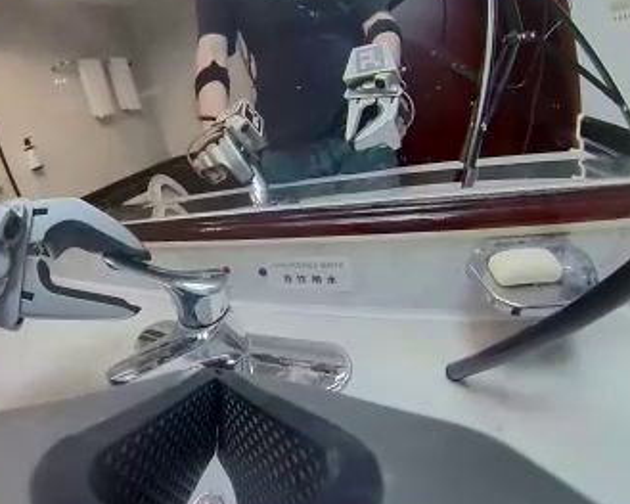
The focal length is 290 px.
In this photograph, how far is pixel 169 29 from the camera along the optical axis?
54.52 inches

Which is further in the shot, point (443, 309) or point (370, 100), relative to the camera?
point (370, 100)

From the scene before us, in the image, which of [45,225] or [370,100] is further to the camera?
[370,100]

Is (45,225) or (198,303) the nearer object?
(45,225)

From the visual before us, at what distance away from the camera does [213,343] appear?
0.837 feet

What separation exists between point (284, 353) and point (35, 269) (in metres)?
0.247

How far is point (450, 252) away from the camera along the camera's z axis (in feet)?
0.933

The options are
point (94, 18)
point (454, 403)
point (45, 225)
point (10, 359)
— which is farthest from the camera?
point (94, 18)

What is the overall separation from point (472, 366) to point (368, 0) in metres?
0.805

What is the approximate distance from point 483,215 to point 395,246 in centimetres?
8.5

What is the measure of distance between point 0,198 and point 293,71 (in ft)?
4.622

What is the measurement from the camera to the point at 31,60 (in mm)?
805

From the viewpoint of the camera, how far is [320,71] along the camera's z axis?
2.371 feet

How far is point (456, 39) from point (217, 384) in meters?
1.295

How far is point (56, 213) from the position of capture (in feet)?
0.559

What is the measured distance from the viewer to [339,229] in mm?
298

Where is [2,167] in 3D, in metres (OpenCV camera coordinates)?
(-1.404, -0.371, 0.785)

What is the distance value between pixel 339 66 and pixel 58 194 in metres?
1.443

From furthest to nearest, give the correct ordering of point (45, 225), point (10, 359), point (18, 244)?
point (10, 359)
point (45, 225)
point (18, 244)

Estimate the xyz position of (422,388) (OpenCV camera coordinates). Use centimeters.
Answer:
(9.7, 11.7, 25.2)

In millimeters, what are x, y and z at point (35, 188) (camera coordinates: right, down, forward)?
(-1324, -288, 943)

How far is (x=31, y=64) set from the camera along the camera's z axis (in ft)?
2.653

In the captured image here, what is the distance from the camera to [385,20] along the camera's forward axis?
59.5 centimetres
